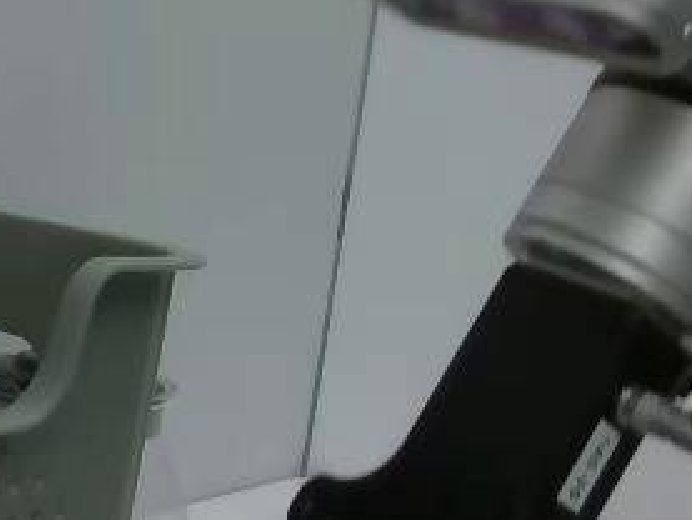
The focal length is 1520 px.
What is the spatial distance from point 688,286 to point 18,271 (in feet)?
0.660

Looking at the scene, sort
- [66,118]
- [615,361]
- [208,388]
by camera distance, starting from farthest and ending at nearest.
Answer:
[208,388], [66,118], [615,361]

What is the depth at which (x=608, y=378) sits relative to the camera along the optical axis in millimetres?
380

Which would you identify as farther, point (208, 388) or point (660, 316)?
point (208, 388)

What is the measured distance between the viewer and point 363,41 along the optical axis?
1.026m

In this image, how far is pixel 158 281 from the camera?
402 millimetres

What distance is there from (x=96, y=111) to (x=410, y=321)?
0.320 m

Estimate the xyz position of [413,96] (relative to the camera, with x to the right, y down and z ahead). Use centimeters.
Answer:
(4.5, -10.9, 102.2)

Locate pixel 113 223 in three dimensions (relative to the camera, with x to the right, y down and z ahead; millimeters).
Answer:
(-124, -19, 805)

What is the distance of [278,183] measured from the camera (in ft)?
3.135

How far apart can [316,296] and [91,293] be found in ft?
2.187

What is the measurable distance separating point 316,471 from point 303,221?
0.585 ft

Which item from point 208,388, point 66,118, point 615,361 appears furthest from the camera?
point 208,388

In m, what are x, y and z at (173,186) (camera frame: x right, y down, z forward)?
(-0.097, -0.042, 0.850)

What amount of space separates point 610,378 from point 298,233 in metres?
0.616

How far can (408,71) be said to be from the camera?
40.34 inches

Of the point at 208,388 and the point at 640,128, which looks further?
the point at 208,388

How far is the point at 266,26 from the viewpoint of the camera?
35.89 inches

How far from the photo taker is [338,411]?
3.406 ft

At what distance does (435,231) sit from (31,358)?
1.419ft

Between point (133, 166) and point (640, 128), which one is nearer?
point (640, 128)

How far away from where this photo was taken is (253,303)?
950 millimetres

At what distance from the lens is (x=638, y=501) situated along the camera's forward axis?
3.147 feet
